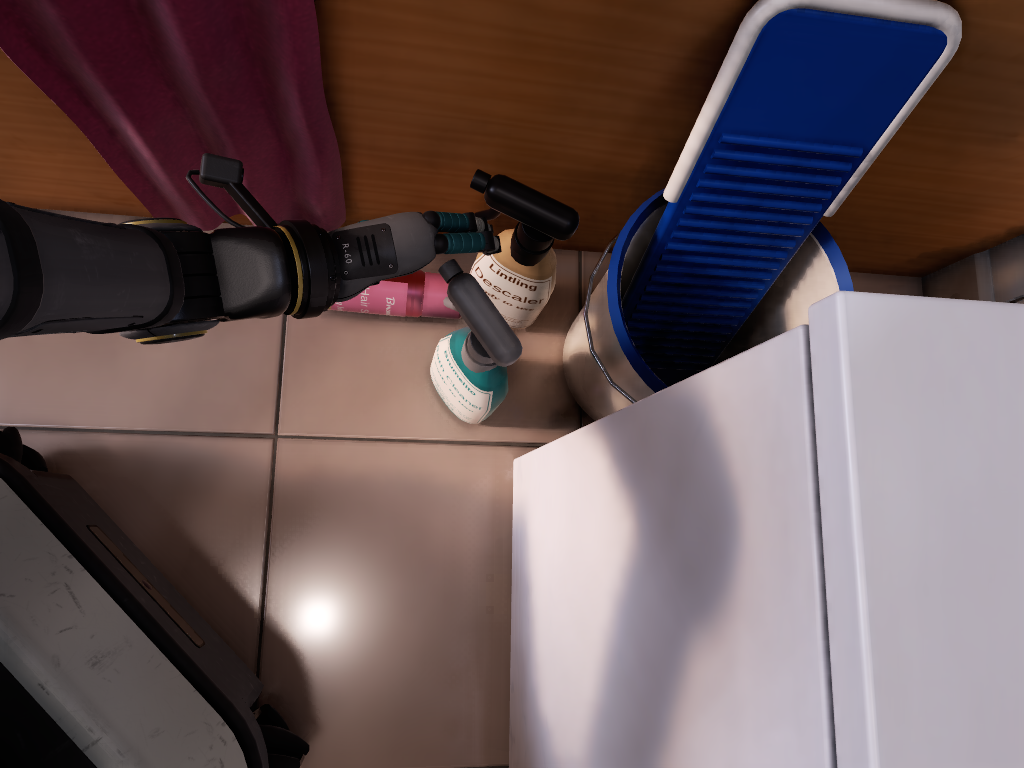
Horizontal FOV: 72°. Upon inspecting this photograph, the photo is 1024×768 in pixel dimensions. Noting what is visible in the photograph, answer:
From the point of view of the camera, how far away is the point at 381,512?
2.476 ft

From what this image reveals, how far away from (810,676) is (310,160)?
53.4cm

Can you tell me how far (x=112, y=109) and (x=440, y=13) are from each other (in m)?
0.249

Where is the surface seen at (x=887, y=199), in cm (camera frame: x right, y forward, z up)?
(37.0, 69.9, 18.2)

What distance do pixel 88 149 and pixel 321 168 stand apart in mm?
218

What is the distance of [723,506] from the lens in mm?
255

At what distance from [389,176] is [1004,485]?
0.583m

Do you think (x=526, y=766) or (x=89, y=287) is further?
(x=526, y=766)

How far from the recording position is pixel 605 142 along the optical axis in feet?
1.975

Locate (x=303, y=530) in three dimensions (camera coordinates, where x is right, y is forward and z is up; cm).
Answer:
(-21.7, 73.9, -15.2)

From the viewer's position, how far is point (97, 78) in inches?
18.41

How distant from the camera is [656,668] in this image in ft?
1.019

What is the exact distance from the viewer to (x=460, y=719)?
0.730m

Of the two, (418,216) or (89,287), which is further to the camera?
(418,216)

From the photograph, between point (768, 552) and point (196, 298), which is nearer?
point (768, 552)

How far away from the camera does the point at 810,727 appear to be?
0.647 ft

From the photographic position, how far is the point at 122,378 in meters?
0.736

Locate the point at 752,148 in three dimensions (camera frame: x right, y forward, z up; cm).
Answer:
(17.3, 51.1, 17.0)

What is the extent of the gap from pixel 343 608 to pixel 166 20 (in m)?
0.545

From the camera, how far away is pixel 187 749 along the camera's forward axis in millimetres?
498

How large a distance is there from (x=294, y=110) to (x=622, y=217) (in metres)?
0.362

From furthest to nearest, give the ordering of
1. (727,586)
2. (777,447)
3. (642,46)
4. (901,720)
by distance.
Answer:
(642,46) > (727,586) > (777,447) > (901,720)

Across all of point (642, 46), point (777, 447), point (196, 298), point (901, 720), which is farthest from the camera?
point (642, 46)
